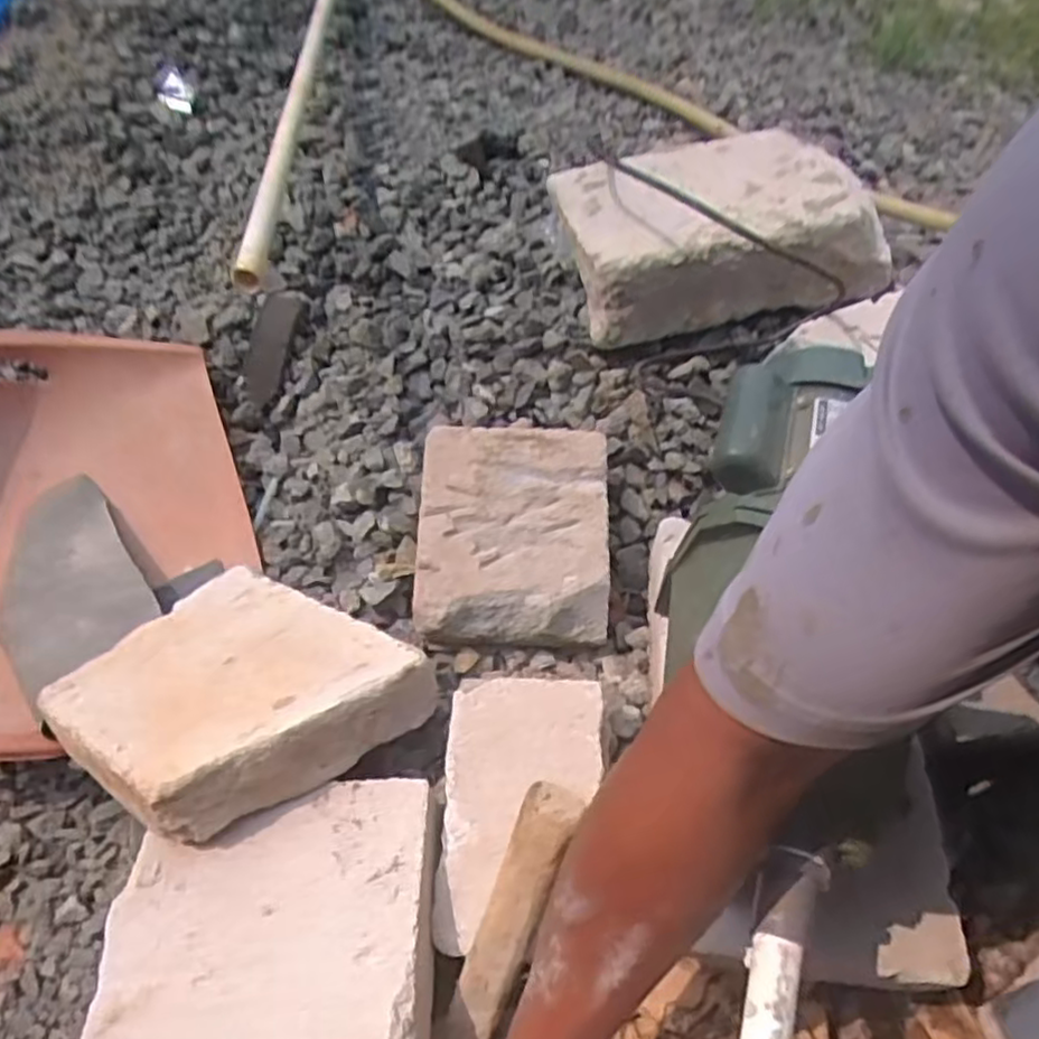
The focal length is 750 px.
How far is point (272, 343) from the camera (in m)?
0.836
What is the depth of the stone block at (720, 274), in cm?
78.8
